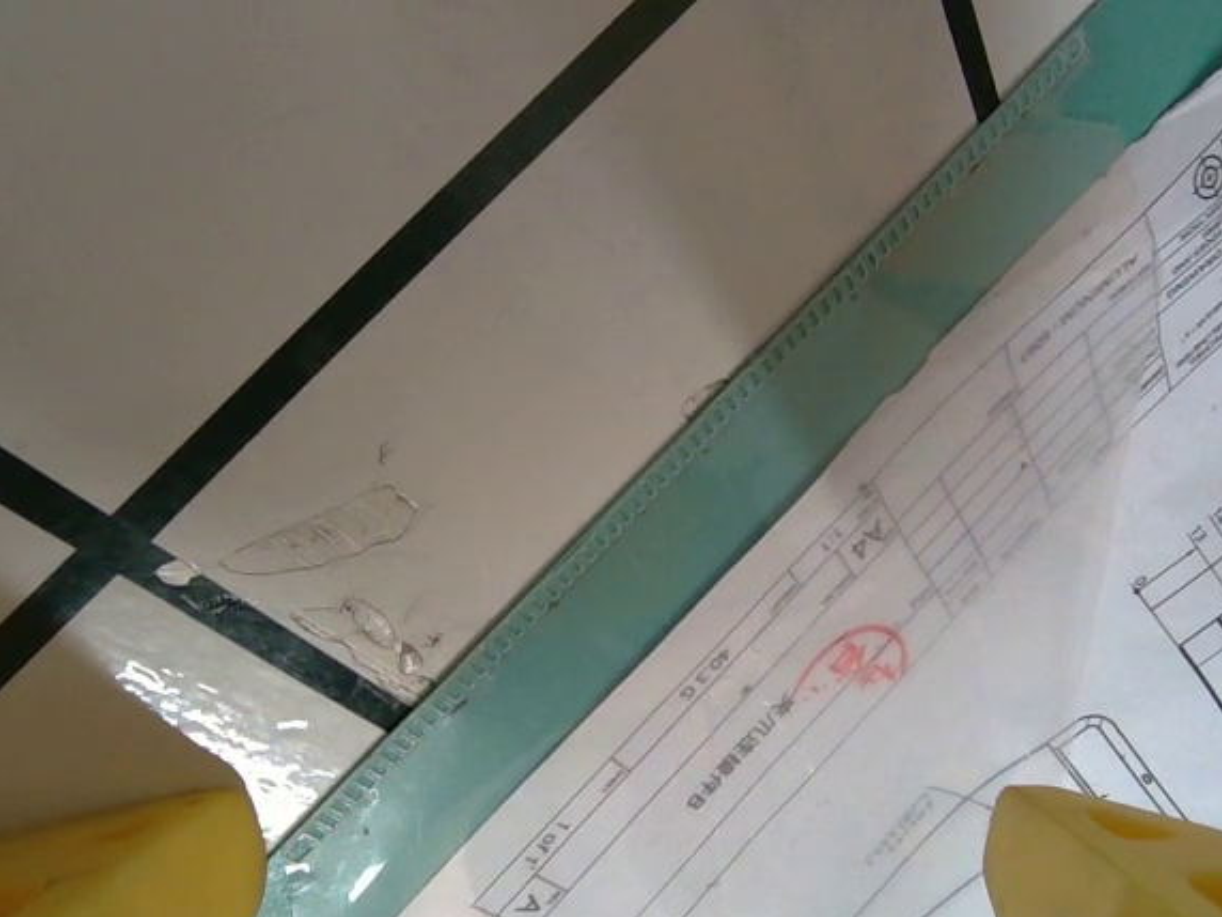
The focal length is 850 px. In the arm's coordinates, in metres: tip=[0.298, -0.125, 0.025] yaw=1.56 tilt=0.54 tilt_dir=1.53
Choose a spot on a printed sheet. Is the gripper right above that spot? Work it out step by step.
Printed sheet: at (1039, 642)
Spot straight below the gripper: (548, 734)
Gap right in the picture ≈ 0.099 m
Gap up in the picture ≈ -0.020 m, after correcting for the viewing angle (in raw pixels, the point is above the landing spot)
Picture right, in the arm's axes = (cos(yaw), sin(yaw)) = (cos(1.56), sin(1.56)) = (0.011, 1.000)
Picture up, in the arm's axes = (-sin(yaw), cos(yaw)) = (-1.000, 0.011)
Move = gap right · picture right + gap up · picture up = 0.099 · (0.011, 1.000) + (-0.020) · (-1.000, 0.011) = (0.021, 0.099) m
New position = tip + move = (0.298, -0.125) + (0.021, 0.099) = (0.319, -0.026) m
Length of the move = √(0.021² + 0.099²) = 0.101 m
Lined up (within 0.02 m)? 0.101 ≥ 0.02, so no
